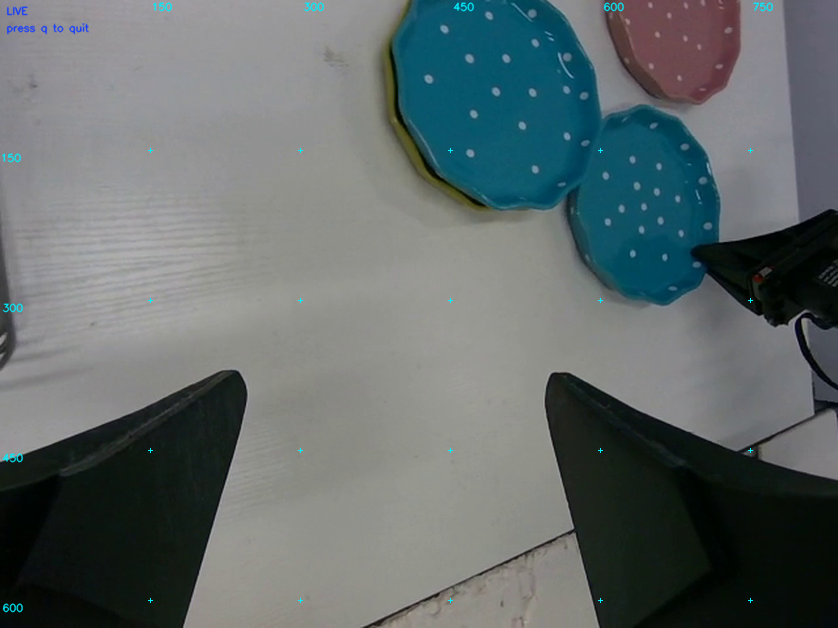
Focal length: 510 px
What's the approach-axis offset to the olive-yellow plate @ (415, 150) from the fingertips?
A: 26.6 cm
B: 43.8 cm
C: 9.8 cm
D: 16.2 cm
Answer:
A
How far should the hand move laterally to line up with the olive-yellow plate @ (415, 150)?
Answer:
0.5 cm right
